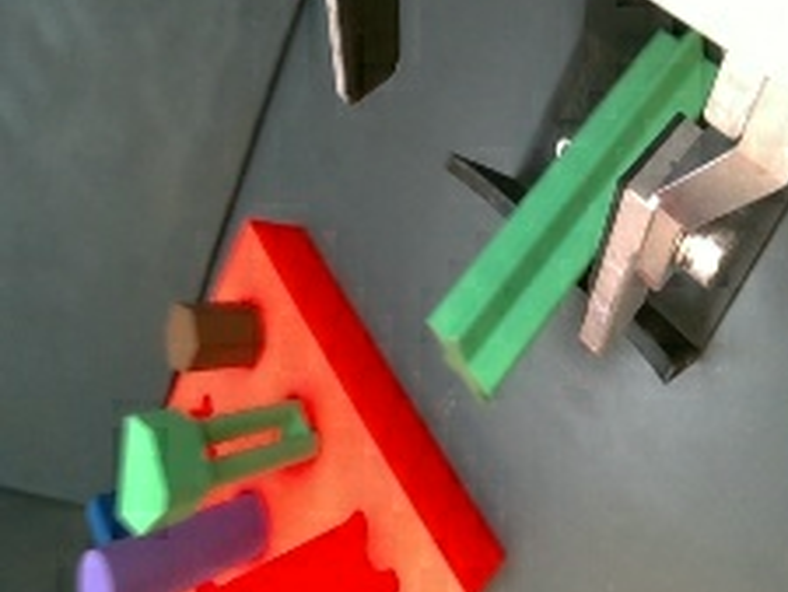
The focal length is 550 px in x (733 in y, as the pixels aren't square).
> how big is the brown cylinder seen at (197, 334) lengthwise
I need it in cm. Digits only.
5.6
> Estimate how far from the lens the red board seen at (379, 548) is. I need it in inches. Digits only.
12.1
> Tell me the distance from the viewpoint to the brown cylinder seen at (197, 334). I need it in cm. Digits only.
32.1
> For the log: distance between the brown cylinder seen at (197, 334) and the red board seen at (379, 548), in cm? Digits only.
14.1
